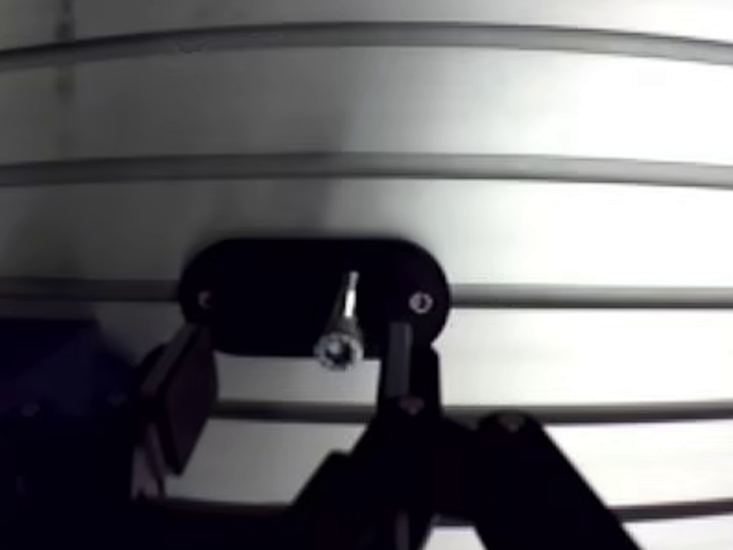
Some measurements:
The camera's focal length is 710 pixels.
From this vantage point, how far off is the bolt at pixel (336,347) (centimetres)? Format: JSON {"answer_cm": 22.7}
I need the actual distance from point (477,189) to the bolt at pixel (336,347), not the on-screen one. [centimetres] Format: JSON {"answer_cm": 8.4}
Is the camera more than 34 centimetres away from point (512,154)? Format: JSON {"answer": false}
